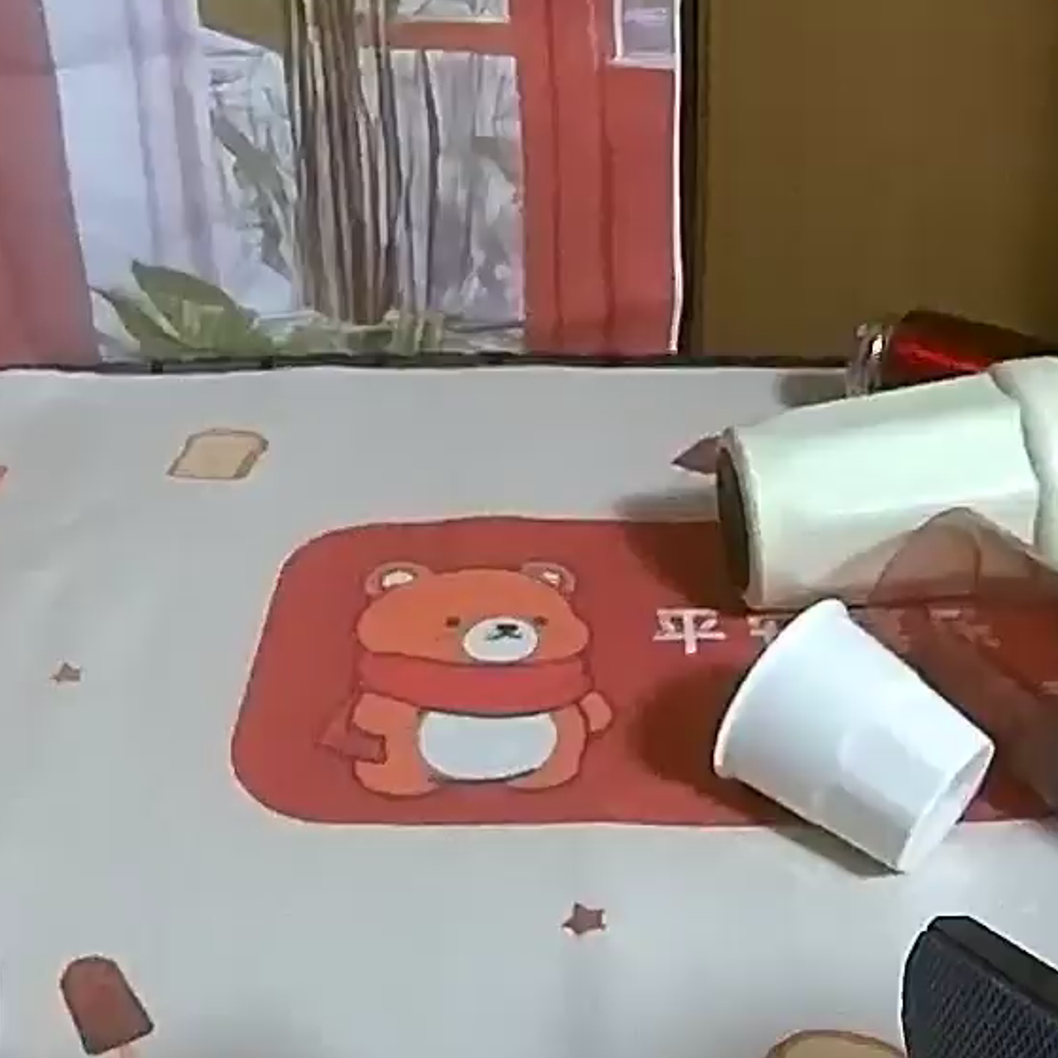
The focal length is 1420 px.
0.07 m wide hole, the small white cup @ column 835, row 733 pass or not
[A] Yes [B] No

[A]

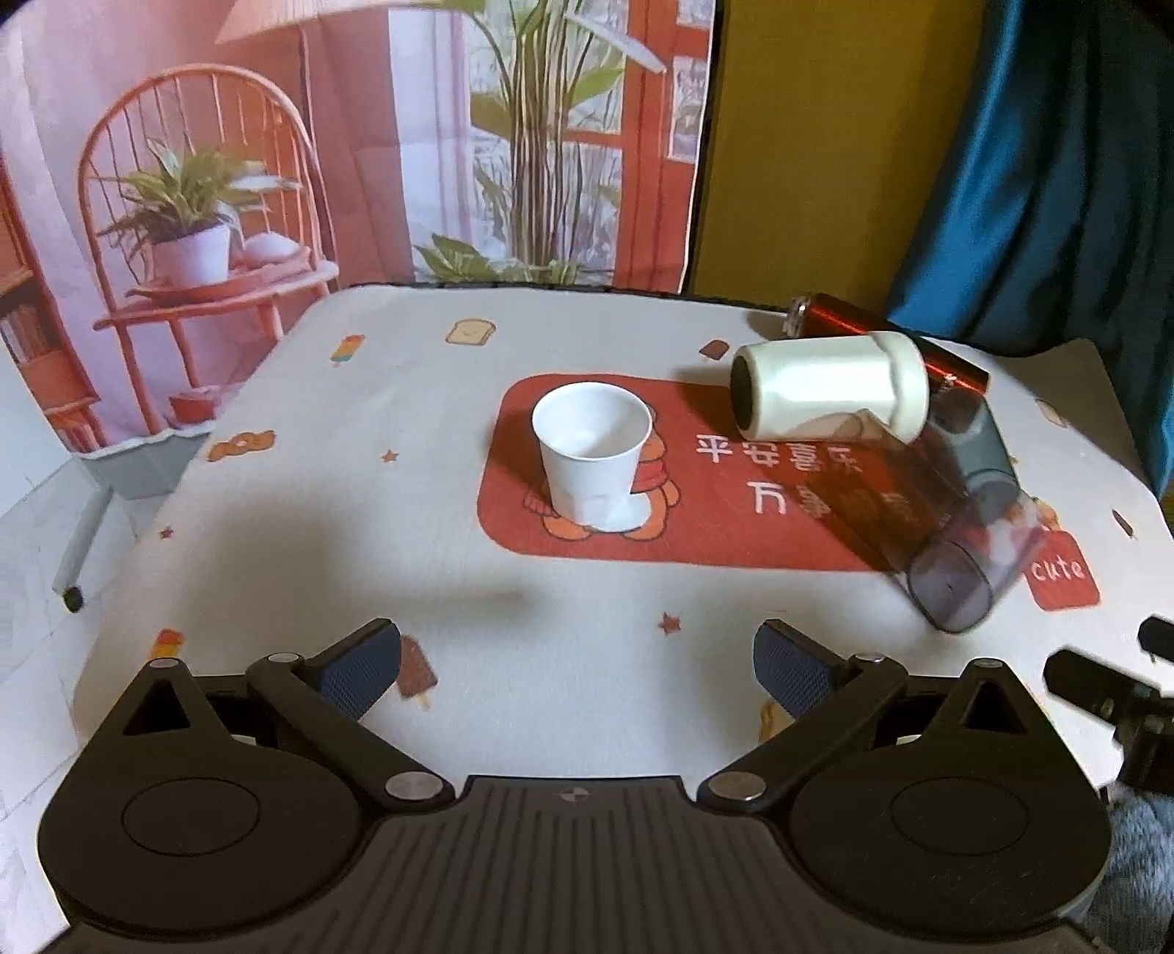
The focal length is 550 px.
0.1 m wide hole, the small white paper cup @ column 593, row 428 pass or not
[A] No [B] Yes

[B]

